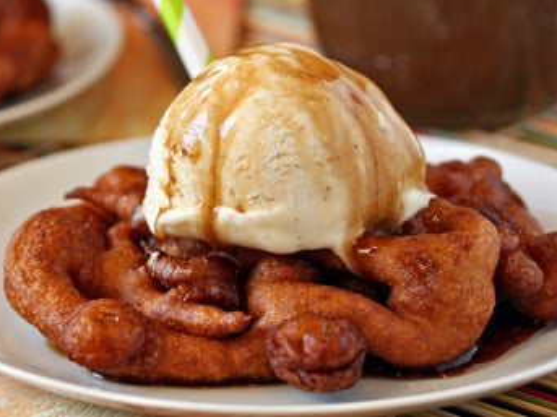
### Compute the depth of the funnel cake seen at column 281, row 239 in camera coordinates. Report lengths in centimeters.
47.5 centimeters

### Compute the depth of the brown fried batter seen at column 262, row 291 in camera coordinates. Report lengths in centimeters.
46.8 centimeters

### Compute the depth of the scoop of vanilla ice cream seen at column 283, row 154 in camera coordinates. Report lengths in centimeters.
47.3 centimeters

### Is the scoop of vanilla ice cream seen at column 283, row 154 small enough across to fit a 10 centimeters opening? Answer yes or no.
Yes

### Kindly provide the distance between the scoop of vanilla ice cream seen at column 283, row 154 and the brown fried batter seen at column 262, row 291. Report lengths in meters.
0.028 meters

